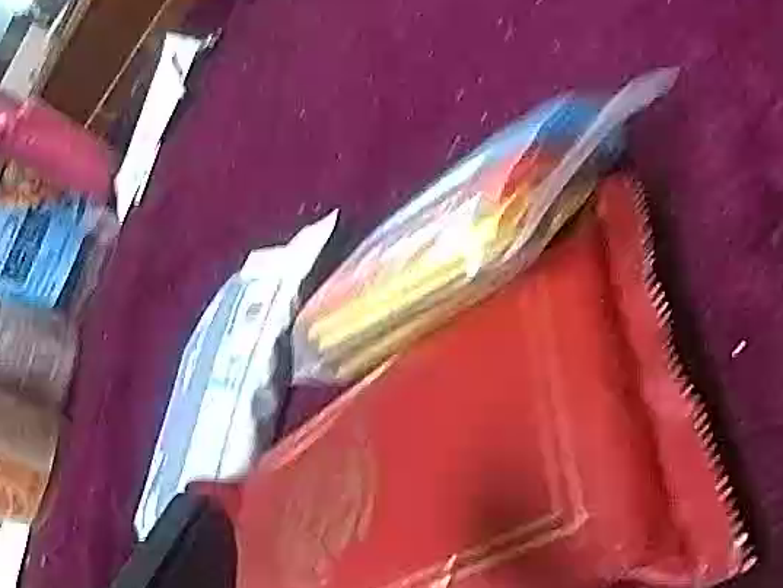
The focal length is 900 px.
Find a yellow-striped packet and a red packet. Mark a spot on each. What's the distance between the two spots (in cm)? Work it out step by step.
Yellow-striped packet: pixel (471, 245), depth ≈ 18.1 cm
Red packet: pixel (486, 493), depth ≈ 15.4 cm
Difference in the image plane ≈ 4.4 cm
Depth difference = 18.1 - 15.4 = 2.7 cm
Total distance = √(difference in the image plane² + depth difference²) = √(4.4² + 2.7²) = 5.2 cm
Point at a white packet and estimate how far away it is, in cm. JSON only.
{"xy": [223, 362], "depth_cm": 29.1}
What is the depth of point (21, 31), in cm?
144.3
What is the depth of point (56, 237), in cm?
56.7
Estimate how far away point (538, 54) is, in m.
0.247
